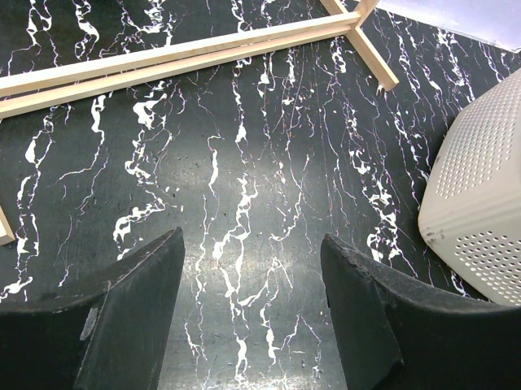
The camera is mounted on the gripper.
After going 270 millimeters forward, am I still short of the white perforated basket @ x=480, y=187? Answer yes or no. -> no
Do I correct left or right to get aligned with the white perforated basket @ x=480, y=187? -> right
